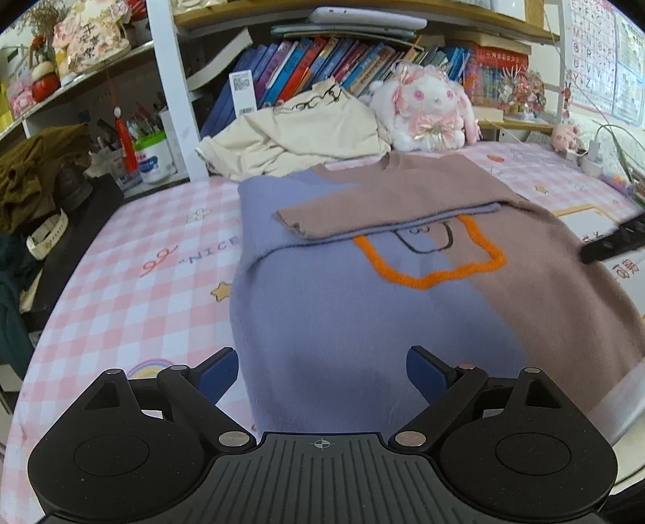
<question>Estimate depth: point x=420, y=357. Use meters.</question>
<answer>Approximately 0.121 m</answer>
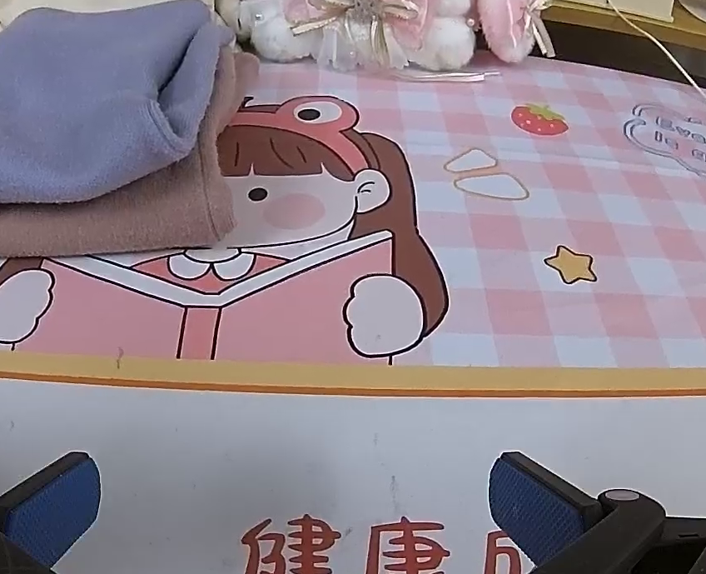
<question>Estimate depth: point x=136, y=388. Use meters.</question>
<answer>Approximately 0.219 m</answer>
